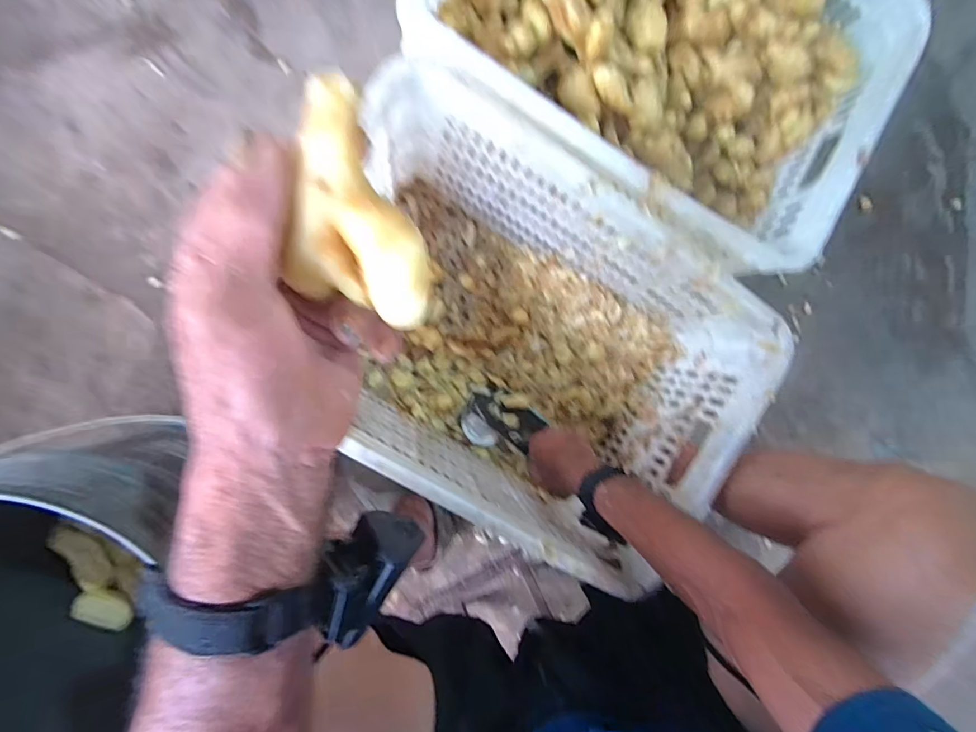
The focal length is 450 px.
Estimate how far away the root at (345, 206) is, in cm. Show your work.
Endpoints: (340, 72), (315, 299)
Actual size ≈ 9.1 cm
Apparent size = √((340 - 315)² + (299 - 72)²) = 228 px
Depth = focal length · actual size / apparent size = 450 · 9.1 / 228 = 18.0 cm
